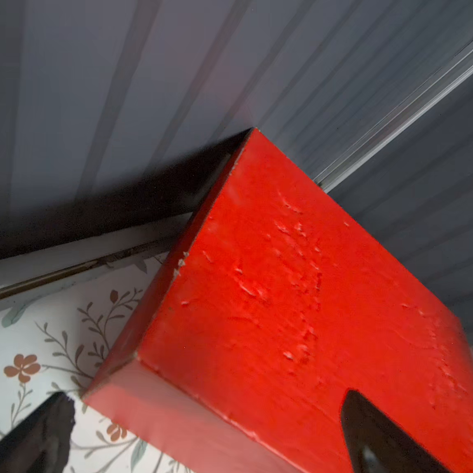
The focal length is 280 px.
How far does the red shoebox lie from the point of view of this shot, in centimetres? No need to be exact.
17 cm.
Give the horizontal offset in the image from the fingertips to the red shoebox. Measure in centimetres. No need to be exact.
Right by 5 cm.
